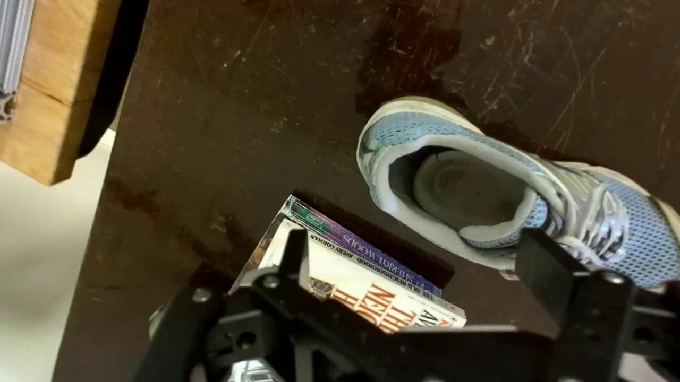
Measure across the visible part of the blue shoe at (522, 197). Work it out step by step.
True size ≈ 7.2 cm
Edge pixels: (495, 267), (538, 157)
Apparent size = √((538 - 495)² + (267 - 157)²) = 118 px
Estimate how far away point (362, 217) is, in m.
0.355
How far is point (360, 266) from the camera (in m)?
0.319
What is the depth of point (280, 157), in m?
0.345
